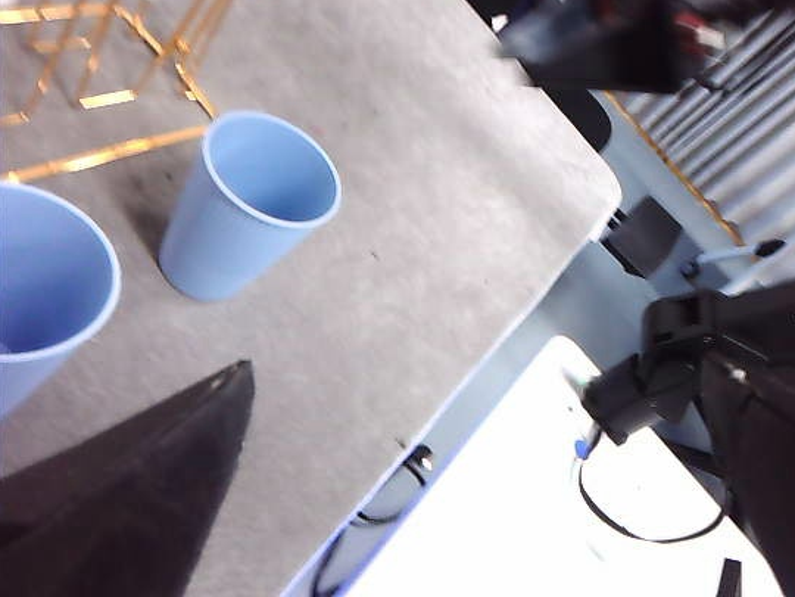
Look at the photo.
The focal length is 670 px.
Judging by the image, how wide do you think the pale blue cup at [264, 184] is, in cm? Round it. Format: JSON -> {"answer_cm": 7}
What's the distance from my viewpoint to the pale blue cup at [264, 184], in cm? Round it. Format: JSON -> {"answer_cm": 42}
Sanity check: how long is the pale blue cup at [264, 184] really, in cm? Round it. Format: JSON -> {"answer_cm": 12}
